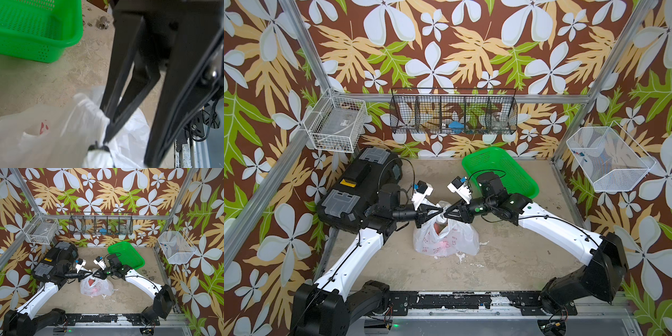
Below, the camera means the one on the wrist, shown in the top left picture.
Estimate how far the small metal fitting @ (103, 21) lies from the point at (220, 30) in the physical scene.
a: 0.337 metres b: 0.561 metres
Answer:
b
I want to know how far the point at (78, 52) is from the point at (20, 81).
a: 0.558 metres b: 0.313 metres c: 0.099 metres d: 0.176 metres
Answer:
d
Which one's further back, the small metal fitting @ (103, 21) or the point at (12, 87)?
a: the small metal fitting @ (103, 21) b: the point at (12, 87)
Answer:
a
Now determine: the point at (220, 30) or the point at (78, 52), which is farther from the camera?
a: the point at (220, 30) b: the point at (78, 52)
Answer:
b
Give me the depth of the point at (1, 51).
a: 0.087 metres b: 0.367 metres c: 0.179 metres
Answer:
b
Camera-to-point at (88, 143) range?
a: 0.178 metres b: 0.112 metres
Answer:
b
